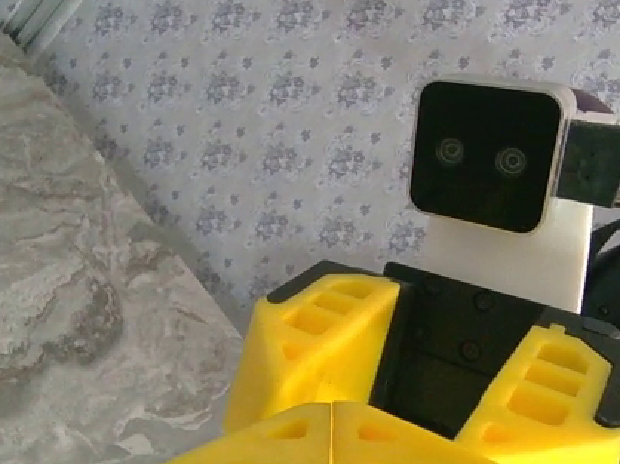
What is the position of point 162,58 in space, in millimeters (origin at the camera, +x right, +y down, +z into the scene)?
(-185, -218, 723)

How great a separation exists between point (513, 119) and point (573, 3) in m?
0.516

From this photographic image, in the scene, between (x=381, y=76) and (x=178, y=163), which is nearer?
(x=381, y=76)

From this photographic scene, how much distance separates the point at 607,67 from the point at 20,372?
613 millimetres

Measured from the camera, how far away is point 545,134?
0.495 ft

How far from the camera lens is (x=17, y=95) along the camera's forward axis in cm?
67.2

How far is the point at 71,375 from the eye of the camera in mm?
509

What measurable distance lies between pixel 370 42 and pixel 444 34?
0.081 meters

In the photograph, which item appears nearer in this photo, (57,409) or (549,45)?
(57,409)

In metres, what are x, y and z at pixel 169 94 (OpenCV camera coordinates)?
(-0.177, -0.174, 0.729)

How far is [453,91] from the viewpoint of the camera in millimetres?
151

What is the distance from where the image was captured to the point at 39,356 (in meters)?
0.496

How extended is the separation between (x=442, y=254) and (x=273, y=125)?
53.8 centimetres

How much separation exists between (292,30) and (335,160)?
0.158m

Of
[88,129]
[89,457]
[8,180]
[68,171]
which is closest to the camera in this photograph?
[89,457]

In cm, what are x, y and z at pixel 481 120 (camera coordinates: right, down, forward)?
(4.5, -2.9, 15.3)

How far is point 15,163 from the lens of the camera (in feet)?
1.989

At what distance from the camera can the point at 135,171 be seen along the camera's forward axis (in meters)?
0.765

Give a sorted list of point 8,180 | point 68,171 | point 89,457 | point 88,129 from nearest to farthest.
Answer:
point 89,457
point 8,180
point 68,171
point 88,129

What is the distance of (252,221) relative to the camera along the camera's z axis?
72.5 cm

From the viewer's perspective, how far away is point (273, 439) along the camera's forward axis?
0.255 ft

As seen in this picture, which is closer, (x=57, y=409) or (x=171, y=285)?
(x=57, y=409)

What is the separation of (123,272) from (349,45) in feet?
1.162
